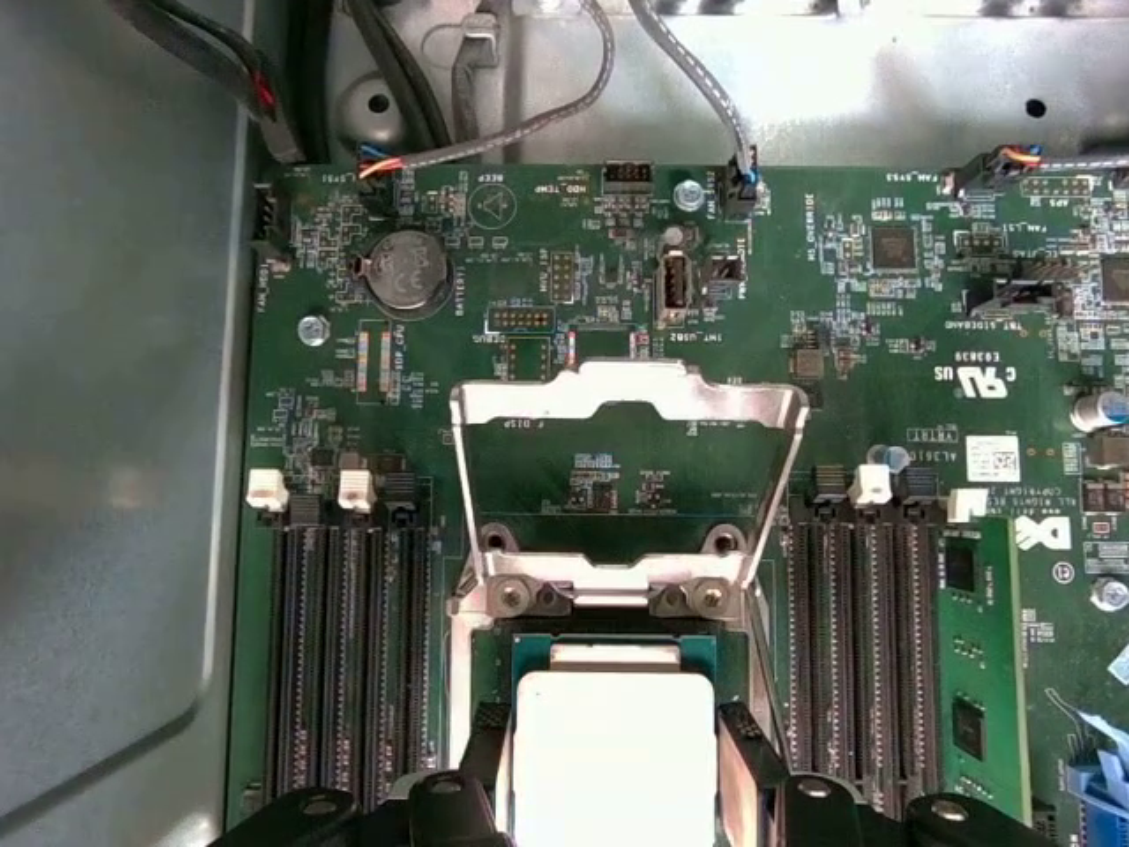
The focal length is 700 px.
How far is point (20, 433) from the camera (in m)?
0.106
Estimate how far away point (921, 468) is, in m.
0.155
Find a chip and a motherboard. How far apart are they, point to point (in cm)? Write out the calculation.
Chip: at (965, 715), depth ≈ 15.0 cm
Motherboard: at (942, 595), depth ≈ 16.0 cm
Offset in the image plane ≈ 2.4 cm
Depth offset = 16.0 - 15.0 = 1.0 cm
Total distance = sqrt(offset in the image plane^2 + depth offset^2) = sqrt(2.4^2 + 1.0^2) = 2.6 cm
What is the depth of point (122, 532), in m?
0.131
